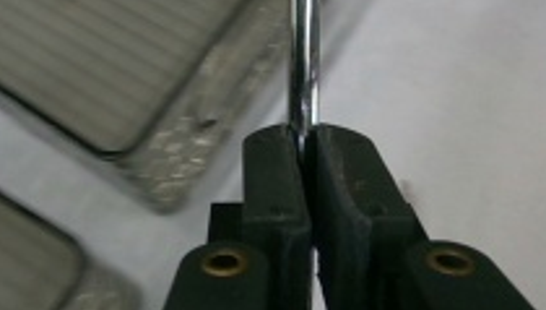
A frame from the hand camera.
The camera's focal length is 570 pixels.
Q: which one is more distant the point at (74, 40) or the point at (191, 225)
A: point at (74, 40)
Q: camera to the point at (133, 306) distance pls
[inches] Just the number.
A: 9.5
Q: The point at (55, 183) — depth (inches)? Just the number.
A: 10.5
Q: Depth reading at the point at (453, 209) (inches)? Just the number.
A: 9.9
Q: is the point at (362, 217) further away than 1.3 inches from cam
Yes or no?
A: yes
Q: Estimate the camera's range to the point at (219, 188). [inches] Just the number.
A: 10.2
